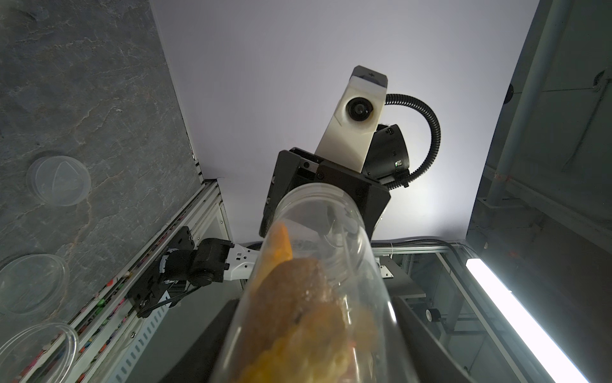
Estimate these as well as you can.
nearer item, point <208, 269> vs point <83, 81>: point <83, 81>
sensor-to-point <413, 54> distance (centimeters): 57.1
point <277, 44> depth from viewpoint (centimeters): 56.0
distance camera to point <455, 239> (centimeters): 81.7
